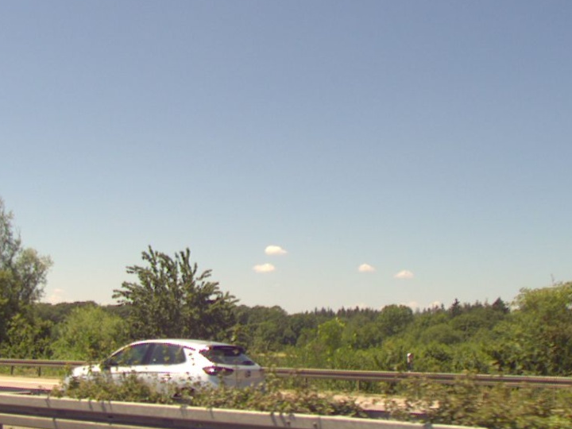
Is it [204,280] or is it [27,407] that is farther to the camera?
[204,280]

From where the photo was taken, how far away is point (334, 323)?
32824mm

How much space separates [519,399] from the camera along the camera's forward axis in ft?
17.7

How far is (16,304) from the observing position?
169 feet

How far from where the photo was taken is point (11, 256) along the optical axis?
51.1 meters

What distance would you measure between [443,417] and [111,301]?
1549 inches

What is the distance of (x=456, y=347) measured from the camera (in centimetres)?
2713

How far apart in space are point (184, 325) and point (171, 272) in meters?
3.31

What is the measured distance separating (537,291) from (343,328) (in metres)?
7.80

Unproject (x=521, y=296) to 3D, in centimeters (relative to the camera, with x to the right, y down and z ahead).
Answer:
(827, 292, 2942)

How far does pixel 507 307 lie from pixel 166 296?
63.8ft

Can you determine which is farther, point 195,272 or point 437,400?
point 195,272

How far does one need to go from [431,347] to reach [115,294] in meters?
19.7

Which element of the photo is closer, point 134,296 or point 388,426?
point 388,426

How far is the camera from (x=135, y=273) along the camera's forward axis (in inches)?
1742

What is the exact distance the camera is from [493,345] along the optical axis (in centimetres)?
2662

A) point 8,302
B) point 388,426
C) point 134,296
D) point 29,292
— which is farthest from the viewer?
point 29,292

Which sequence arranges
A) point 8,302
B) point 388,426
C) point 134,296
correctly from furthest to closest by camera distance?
point 8,302 > point 134,296 > point 388,426

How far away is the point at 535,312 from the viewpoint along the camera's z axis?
1104 inches

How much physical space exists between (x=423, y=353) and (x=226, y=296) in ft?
59.3

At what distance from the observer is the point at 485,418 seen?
16.6 feet

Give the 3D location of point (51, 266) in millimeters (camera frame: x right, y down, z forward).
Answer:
(-16244, 3388, 53160)

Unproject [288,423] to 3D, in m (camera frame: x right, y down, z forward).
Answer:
(0.01, 1.46, 5.62)
